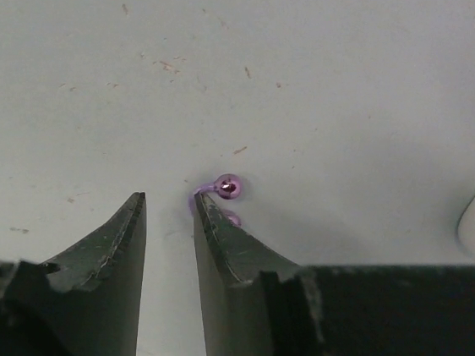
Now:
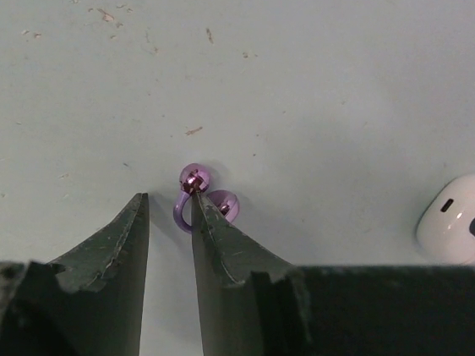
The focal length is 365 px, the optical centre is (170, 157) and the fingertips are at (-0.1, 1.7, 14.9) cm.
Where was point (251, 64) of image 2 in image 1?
[284, 92]
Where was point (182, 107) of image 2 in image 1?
[229, 131]
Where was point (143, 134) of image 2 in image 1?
[198, 155]
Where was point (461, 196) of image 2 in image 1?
out of view
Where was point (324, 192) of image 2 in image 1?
[361, 197]
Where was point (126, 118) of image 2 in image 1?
[185, 143]
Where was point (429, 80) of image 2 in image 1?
[451, 91]
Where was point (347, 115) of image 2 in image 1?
[375, 127]
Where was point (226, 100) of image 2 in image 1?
[265, 123]
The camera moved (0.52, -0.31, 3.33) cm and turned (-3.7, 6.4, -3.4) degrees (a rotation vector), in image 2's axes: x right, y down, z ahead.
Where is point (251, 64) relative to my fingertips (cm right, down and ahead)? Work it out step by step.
Match in image 1: (284, 92)
Lens distortion: small
With the camera's turn undone = (284, 92) rotated by (3.7, -6.4, 3.4) degrees = (246, 75)
Shift in y = 75 - 64 = 11 px
Pixels from centre = 75 - 157 = -82 px
Depth = (focal length · move down - pixels from centre · move ahead) / shift = (365 · (-0.31) - (-82) · 3.33) / 11 = (-113.15 - (-273.06)) / 11 = 159.91 / 11 = 14.5 cm
Right of the camera = (x - centre x) · depth / focal length = (251 - 170) · 14.5 / 365 = 3.2 cm
Down from the camera = (y - centre y) · depth / focal length = (64 - 157) · 14.5 / 365 = -3.7 cm
From the fingertips = (right, down, depth) - fingertips = (3.2, -3.7, 14.5) - (-0.1, 1.7, 14.9) = (3.3, -5.4, -0.4) cm
Would closing now pinch that exact spot? no
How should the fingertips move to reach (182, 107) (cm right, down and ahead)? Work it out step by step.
Match in image 1: (229, 131)
Lens distortion: small
With the camera's turn undone = (229, 131) rotated by (3.7, -6.4, 3.4) degrees = (190, 110)
Shift in x = 190 - 182 = 8 px, too small to triangulate
Depth by eye ≈ 14.4 cm
Right of the camera = (x - centre x) · depth / focal length = (182 - 170) · 14.4 / 365 = 0.5 cm
Down from the camera = (y - centre y) · depth / focal length = (107 - 157) · 14.4 / 365 = -2.0 cm
From the fingertips = (right, down, depth) - fingertips = (0.5, -2.0, 14.4) - (-0.1, 1.7, 14.9) = (0.6, -3.7, -0.5) cm
Would closing now pinch that exact spot? no
